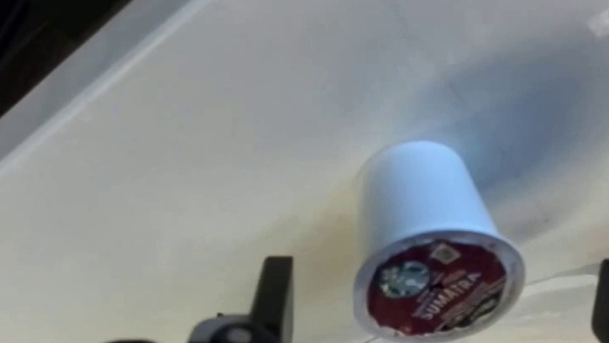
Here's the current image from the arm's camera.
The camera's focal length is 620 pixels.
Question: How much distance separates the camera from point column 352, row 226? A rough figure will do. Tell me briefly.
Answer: Roughly 9 inches.

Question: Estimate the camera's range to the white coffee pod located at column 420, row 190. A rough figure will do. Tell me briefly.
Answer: That's 7 inches.

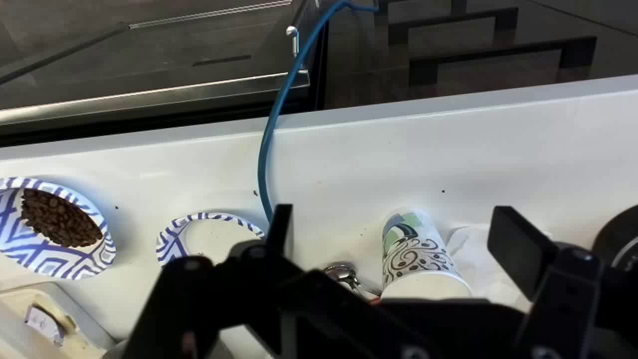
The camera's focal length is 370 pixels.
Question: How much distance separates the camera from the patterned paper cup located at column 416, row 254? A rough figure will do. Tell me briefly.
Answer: Roughly 14 inches.

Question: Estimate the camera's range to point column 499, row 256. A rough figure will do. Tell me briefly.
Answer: That's 6 inches.

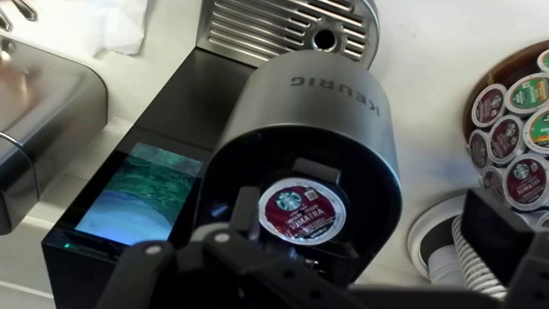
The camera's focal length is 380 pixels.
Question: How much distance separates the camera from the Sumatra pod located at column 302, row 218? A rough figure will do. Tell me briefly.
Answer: Roughly 9 inches.

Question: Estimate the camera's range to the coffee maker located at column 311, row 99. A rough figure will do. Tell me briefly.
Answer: That's 8 inches.

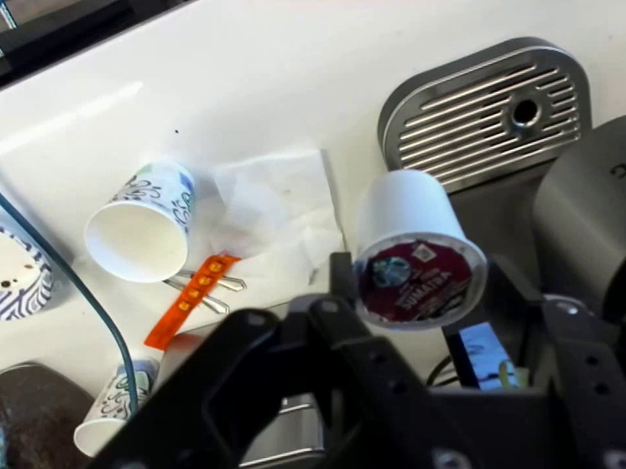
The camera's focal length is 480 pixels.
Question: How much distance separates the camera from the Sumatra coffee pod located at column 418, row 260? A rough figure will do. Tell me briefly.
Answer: Roughly 6 inches.

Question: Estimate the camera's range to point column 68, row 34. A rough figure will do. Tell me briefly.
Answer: That's 24 inches.

